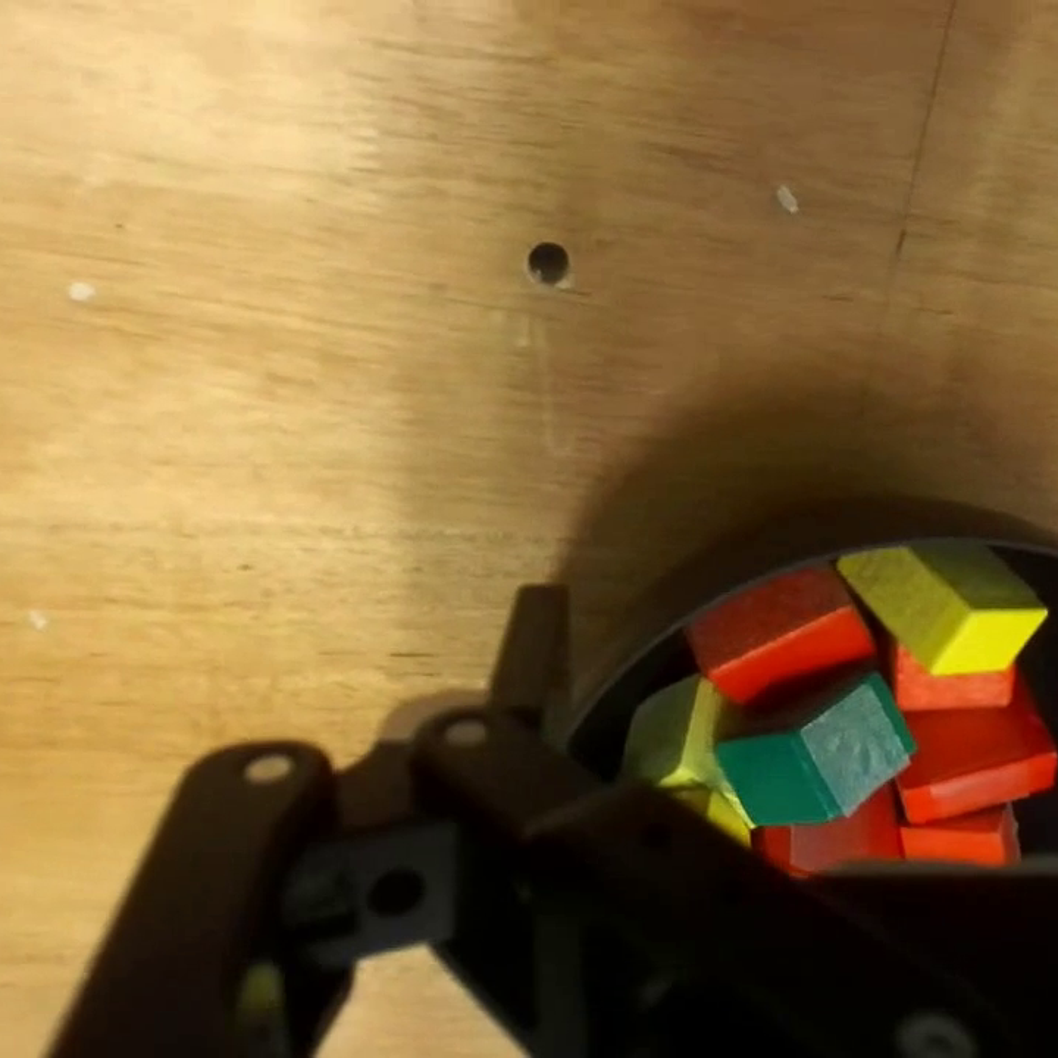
Q: Which half, bottom or top, does the yellow block near (x=942, y=589) occupy after the frame is given a three-quarter turn anticlockwise?
A: Bottom.
Q: Stitching this image onto the right end of a panorama, would the yellow block near (x=942, y=589) sit nearer the stitch line than the far edge?
A: No.
